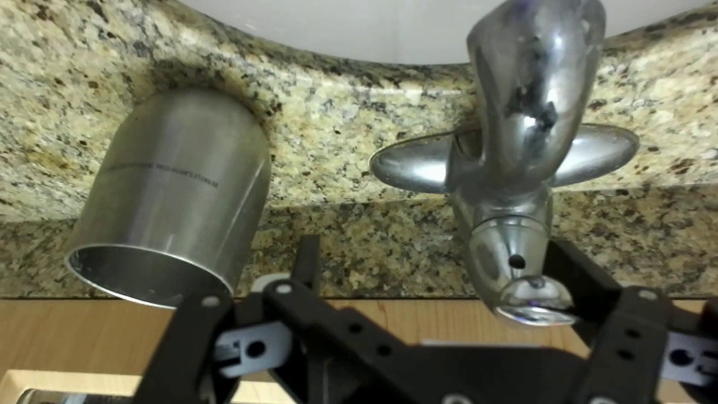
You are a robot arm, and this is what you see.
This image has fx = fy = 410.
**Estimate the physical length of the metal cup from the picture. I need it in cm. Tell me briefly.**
Approximately 12.5 centimeters.

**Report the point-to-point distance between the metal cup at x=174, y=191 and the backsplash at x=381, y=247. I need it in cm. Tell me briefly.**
Just about 15.1 centimeters.

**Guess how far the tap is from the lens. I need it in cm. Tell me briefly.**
The depth is 13.3 centimeters.

